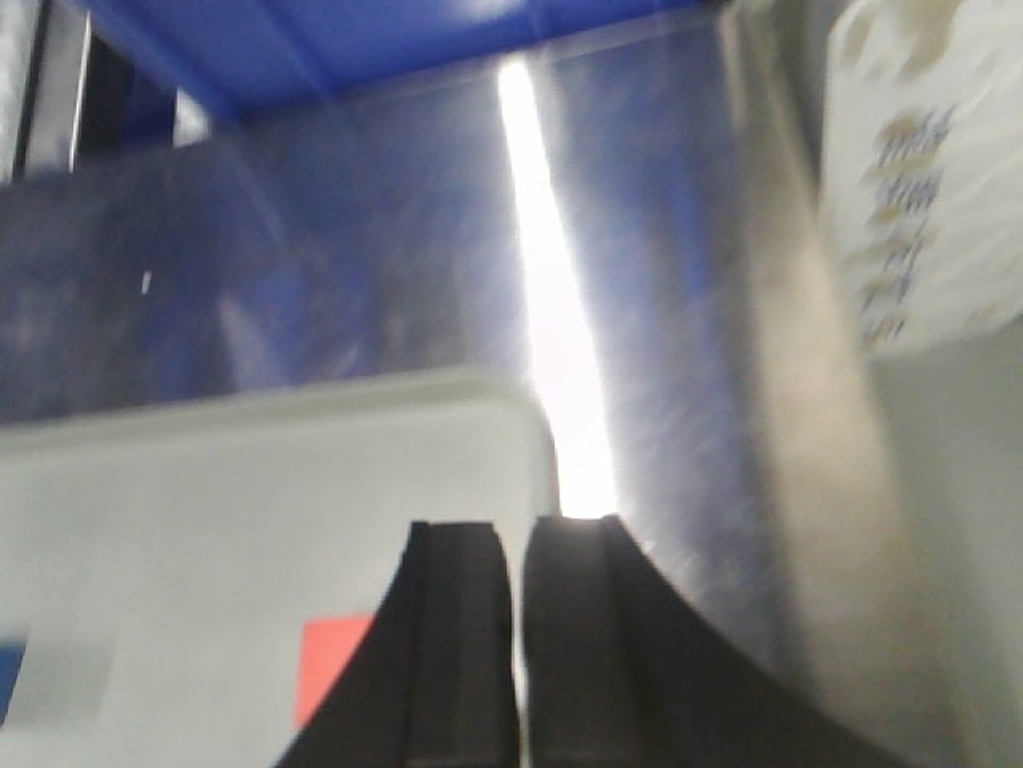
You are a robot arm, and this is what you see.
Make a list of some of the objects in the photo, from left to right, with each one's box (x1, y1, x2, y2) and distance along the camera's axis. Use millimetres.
1. dark blue object: [0, 642, 26, 723]; 363 mm
2. white plastic tray: [0, 373, 555, 768]; 362 mm
3. dark blue object: [78, 0, 699, 118]; 474 mm

